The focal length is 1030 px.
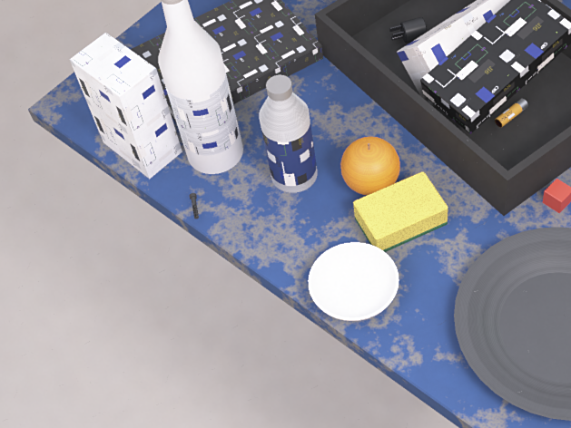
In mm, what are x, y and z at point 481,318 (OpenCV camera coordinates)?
(228, 122, 1192)

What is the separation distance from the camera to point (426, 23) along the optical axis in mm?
1484

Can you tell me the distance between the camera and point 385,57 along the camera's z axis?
1.45m

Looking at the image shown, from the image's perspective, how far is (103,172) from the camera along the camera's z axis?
253.6cm

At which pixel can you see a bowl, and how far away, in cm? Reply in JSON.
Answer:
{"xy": [353, 281], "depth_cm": 124.9}

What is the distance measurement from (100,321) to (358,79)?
3.600 feet

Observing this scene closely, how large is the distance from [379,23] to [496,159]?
29.7 cm

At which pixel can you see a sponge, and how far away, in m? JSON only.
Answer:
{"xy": [400, 212], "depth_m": 1.258}

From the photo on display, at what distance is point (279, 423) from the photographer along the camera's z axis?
2.10 meters

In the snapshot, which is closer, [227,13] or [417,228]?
[417,228]

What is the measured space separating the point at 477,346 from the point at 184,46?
48.2 centimetres

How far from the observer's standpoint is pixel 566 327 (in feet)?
3.87

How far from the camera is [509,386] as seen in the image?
3.722ft

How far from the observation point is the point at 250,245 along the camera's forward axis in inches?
51.22

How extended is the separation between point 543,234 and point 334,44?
400 mm

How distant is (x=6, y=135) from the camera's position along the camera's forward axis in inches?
103.95

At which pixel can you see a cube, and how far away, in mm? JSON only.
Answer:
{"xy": [557, 196], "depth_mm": 1260}

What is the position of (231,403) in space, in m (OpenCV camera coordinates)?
(-0.113, 0.395, 2.143)
